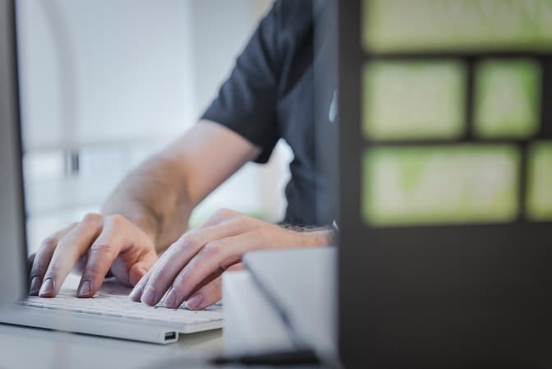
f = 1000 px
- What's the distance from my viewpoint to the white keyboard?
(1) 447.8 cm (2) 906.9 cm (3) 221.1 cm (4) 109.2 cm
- (4) 109.2 cm
